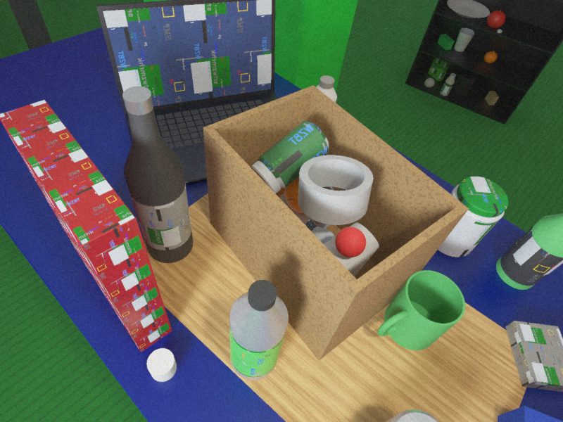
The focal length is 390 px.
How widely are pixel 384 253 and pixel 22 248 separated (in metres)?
0.593

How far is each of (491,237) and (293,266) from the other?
0.467 meters

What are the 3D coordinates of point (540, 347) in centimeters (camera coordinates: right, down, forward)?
(39.2, 20.6, 58.4)

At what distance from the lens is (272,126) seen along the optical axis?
0.603 metres

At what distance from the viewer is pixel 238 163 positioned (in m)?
0.490

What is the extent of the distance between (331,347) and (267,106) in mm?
360

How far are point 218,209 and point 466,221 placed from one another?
40.5 cm

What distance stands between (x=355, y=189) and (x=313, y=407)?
0.301 metres

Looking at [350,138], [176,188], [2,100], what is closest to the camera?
[176,188]

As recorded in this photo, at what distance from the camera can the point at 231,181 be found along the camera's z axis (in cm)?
53.1

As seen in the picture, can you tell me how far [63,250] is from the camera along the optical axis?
2.085 ft

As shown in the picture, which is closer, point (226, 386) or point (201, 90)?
point (226, 386)

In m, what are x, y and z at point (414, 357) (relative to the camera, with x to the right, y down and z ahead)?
(0.201, 0.221, 0.582)

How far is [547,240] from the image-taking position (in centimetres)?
58.9

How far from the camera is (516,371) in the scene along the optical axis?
58.5 cm

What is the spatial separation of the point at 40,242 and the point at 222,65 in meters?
0.508

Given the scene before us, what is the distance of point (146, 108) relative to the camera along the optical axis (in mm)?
430

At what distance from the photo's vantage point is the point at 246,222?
1.812ft

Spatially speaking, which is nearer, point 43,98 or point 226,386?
point 226,386

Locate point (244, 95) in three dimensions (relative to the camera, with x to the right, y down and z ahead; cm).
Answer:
(-8.8, -27.6, 92.1)

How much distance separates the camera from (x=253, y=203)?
1.648ft

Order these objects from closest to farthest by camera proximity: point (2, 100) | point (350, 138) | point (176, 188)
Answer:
1. point (176, 188)
2. point (350, 138)
3. point (2, 100)

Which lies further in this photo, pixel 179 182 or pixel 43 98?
pixel 43 98
